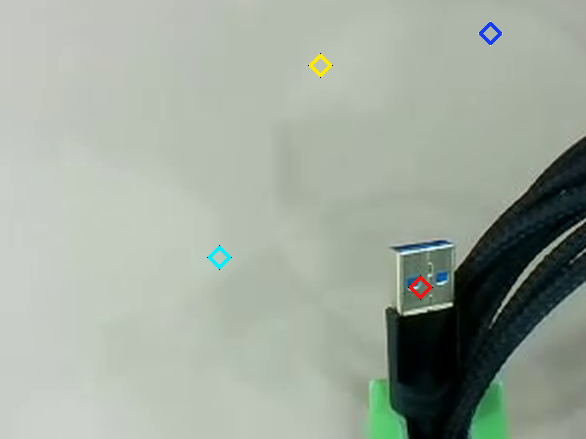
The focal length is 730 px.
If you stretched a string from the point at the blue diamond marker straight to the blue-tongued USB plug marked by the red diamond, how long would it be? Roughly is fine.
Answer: About 10 cm, straight-line.
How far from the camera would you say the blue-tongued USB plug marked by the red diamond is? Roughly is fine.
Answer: It's about 13 cm away.
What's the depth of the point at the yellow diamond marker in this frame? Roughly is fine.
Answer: 21 cm or so.
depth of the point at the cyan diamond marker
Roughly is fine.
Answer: Depth: 22 cm.
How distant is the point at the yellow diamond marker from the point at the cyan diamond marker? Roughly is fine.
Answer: It comes to 6 cm.
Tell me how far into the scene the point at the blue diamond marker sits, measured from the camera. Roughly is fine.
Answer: That's 20 cm.
